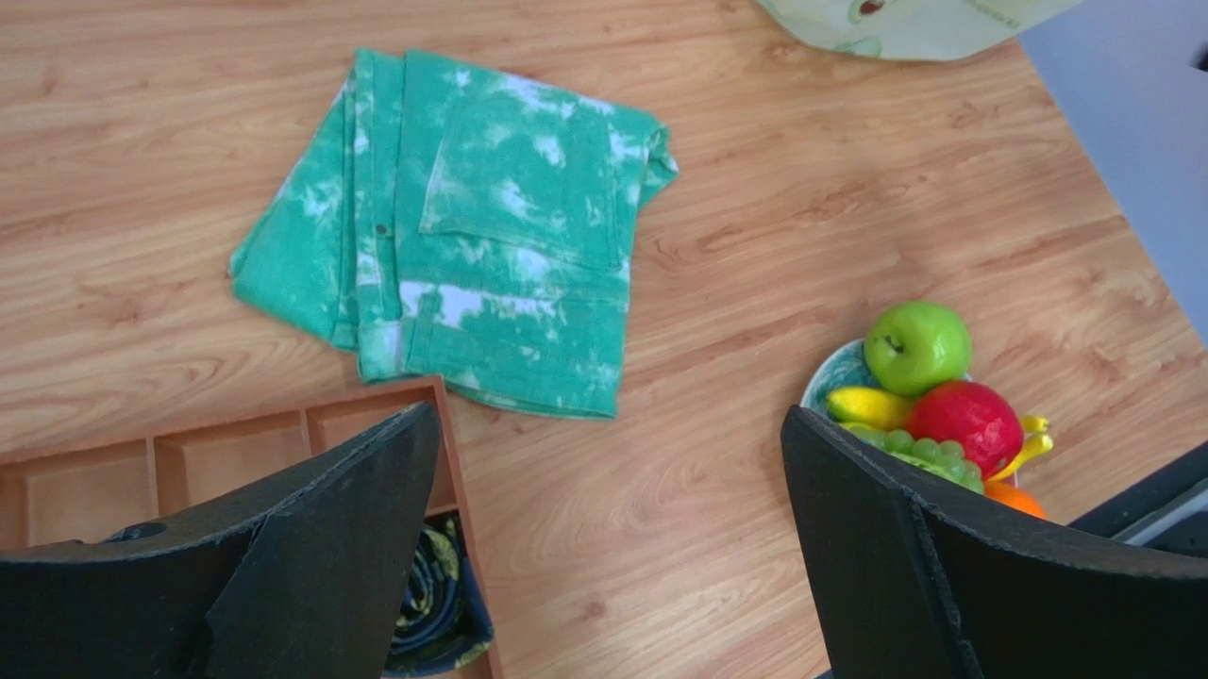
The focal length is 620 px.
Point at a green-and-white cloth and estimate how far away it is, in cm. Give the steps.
Location: (438, 246)
Edge pixels: (281, 187), (628, 276)
Size in pixels = sqrt((628 - 281)**2 + (276 - 187)**2) = 358 px
True size ~ 27.3 cm
Depth = focal length * true size / size in pixels = 620 * 27.3 / 358 = 47.3 cm
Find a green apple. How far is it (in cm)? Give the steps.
Location: (916, 342)
Edge pixels: (900, 304), (933, 386)
Size in pixels = sqrt((933 - 900)**2 + (386 - 304)**2) = 88 px
True size ~ 6.9 cm
Depth = focal length * true size / size in pixels = 620 * 6.9 / 88 = 48.6 cm
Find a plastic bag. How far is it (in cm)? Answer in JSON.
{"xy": [887, 29], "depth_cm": 64.1}
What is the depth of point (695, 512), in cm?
48.2
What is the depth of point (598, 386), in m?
0.470
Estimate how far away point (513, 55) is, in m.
0.570
